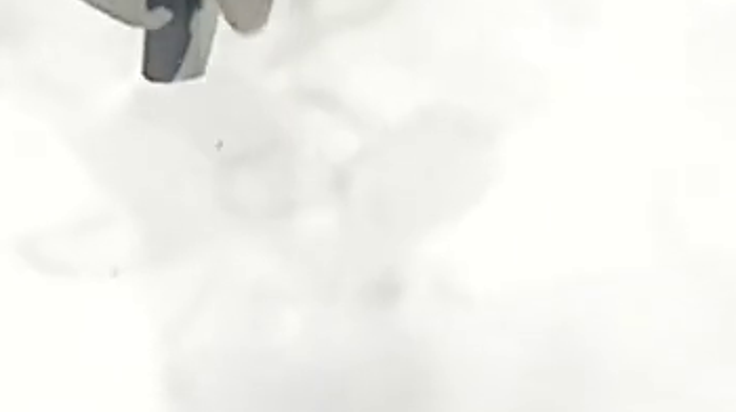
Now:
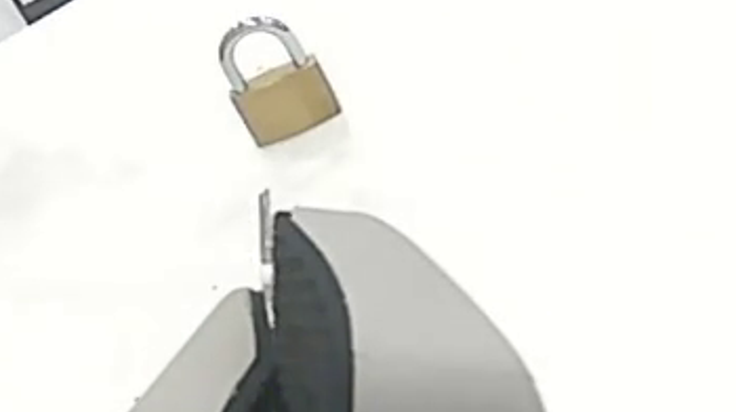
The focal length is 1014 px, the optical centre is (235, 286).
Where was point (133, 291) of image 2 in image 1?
[121, 130]
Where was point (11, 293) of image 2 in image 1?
out of view
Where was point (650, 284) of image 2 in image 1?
out of view
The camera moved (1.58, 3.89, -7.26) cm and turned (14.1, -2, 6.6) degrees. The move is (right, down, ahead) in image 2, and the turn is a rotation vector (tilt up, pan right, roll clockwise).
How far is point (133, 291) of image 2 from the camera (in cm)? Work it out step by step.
Match in image 1: (121, 130)
Lens distortion: small
Corrected for the turn = (121, 130) rotated by (-14.1, 2, -6.6) degrees = (155, 393)
Disparity in y = 393 − 291 = 102 px
Pixels from centre = 393 − 286 = 107 px
Depth = (focal length × move down − pixels from centre × move ahead) ÷ disparity = (1014 × 3.89 − 107 × (-7.26)) ÷ 102 = (3944.46 − (-776.82)) ÷ 102 = 4721.28 ÷ 102 = 46.3 cm
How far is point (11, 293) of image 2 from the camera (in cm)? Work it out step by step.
Match in image 1: out of view, so can't triangulate
Estimated depth ≈ 50.5 cm
